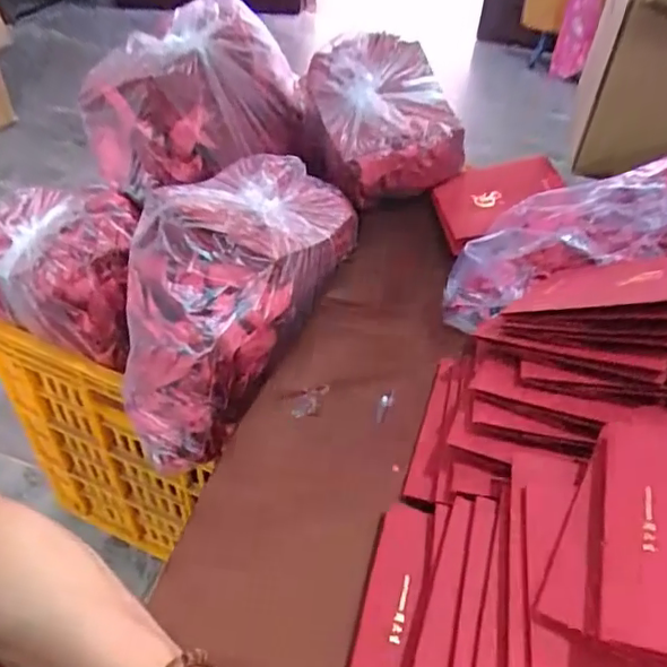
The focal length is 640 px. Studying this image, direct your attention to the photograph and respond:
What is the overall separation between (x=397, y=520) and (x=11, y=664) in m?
0.241

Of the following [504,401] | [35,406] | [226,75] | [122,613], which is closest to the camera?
[122,613]

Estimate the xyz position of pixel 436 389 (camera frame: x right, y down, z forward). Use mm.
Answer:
(84, 46, 518)

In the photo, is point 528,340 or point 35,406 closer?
point 528,340

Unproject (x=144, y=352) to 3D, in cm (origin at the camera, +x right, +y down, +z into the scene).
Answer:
(-17.4, 1.7, 58.5)

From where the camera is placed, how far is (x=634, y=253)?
573 mm

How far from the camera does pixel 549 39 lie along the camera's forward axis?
250.4 cm

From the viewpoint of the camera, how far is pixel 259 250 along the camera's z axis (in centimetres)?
53.7

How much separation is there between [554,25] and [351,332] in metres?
2.306

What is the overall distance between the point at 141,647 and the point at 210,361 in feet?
0.909

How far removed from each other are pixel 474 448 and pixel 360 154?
36.9cm

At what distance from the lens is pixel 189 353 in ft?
1.844

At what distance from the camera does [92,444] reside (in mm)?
816

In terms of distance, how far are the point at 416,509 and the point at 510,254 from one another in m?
0.270

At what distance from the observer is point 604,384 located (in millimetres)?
436

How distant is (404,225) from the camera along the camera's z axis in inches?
28.15

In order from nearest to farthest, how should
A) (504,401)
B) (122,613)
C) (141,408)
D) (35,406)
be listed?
(122,613) → (504,401) → (141,408) → (35,406)

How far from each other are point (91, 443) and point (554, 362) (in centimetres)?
60.1

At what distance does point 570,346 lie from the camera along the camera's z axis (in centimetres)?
45.6

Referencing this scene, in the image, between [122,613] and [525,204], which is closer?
[122,613]

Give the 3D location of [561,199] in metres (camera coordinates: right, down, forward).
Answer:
(0.208, -0.123, 0.581)

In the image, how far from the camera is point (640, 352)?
1.416 ft

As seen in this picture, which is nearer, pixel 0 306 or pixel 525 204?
pixel 525 204
